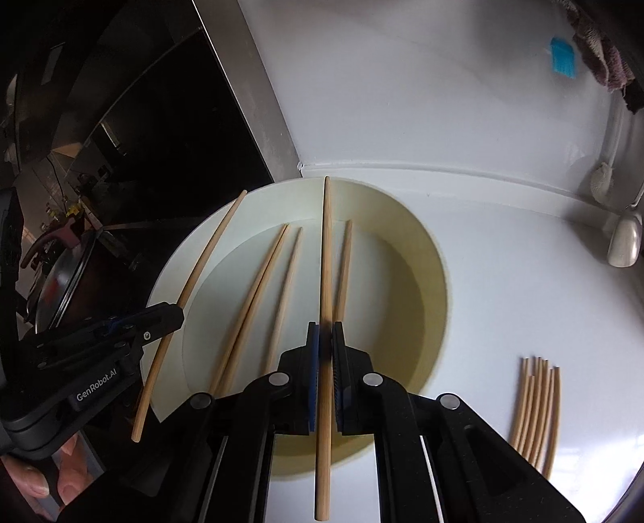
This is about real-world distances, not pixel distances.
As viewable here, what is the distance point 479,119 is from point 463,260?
178 millimetres

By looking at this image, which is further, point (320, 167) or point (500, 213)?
point (320, 167)

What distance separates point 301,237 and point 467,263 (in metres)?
0.195

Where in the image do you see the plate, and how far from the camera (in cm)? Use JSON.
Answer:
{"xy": [437, 282], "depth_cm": 17.0}

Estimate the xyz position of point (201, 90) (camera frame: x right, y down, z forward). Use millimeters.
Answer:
(-137, -207, 195)

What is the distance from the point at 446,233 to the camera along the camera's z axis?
0.276 metres

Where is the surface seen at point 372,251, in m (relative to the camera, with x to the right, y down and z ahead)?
(0.051, -0.024, 0.254)

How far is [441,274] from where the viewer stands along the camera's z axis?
0.530 feet

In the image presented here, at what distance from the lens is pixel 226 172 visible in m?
0.304

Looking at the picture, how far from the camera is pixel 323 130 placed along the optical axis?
0.992ft

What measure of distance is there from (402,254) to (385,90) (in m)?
0.199

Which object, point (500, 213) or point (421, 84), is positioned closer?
point (421, 84)

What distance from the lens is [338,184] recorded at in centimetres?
25.0

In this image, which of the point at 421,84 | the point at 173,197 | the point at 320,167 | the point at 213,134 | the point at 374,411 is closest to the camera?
the point at 374,411

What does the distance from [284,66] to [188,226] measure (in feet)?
1.131

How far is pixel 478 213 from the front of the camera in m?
0.280

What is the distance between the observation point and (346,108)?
0.868 ft

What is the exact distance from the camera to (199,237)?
0.271 meters
